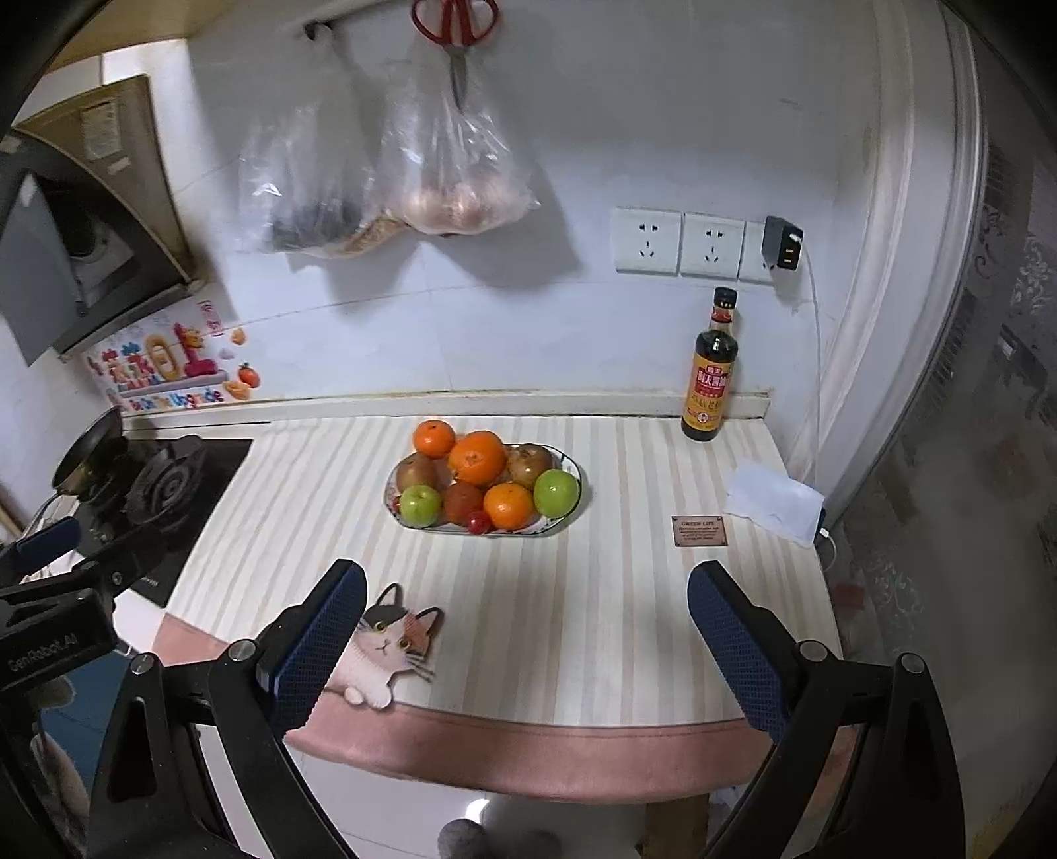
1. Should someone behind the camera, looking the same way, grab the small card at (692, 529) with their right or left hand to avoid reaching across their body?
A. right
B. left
A.
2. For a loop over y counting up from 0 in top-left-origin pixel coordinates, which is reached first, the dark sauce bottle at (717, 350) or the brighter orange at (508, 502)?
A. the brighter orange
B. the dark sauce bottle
B.
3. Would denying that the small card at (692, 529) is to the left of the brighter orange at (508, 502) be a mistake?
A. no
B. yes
A.
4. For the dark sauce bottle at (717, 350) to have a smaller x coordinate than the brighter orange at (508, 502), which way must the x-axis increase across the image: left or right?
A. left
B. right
A.
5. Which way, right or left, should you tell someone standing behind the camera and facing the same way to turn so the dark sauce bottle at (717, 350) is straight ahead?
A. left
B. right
B.
